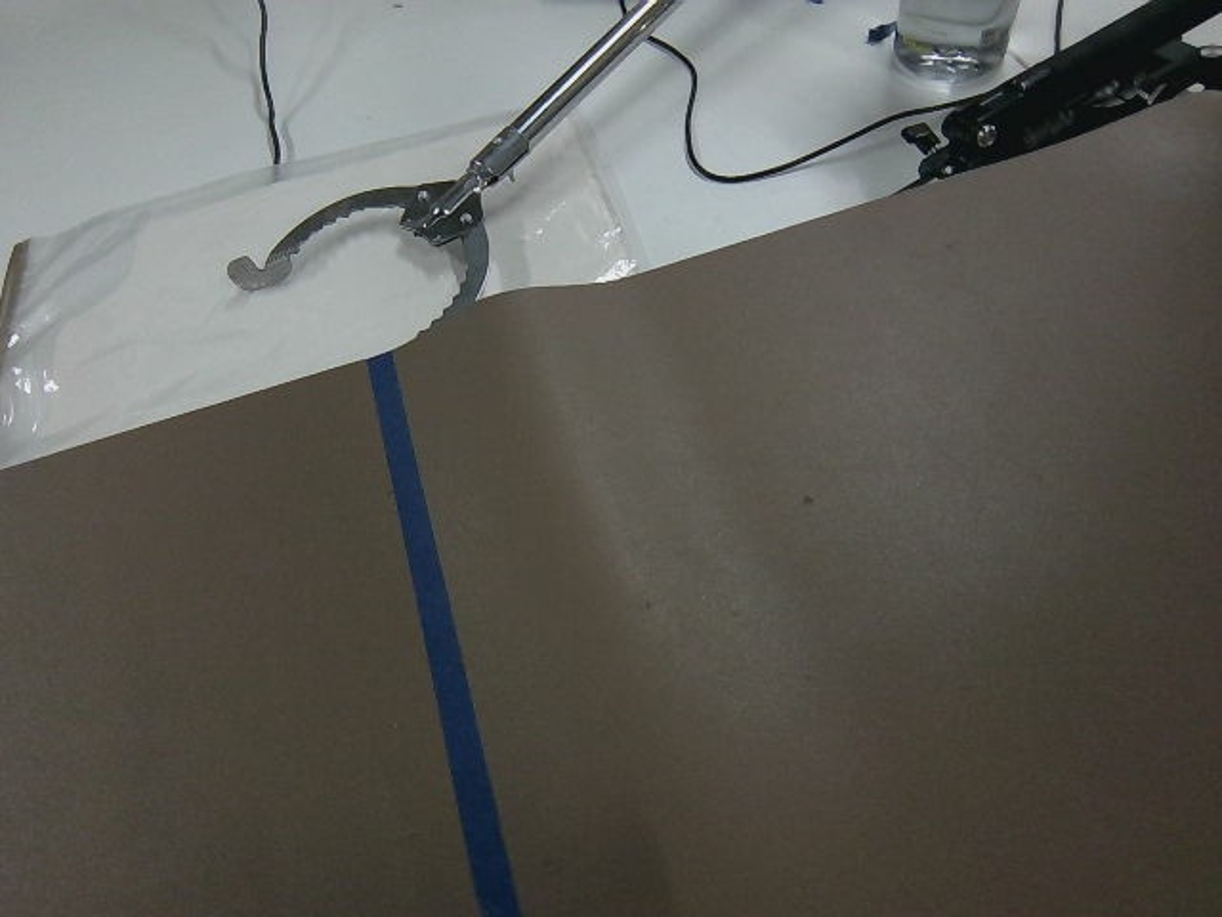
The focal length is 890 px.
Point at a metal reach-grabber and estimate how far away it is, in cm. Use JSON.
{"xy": [443, 211], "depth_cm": 50.8}
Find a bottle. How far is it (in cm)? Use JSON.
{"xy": [948, 39], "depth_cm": 54.0}
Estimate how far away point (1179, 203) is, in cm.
33.2
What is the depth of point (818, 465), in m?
0.288
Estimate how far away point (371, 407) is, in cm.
32.3
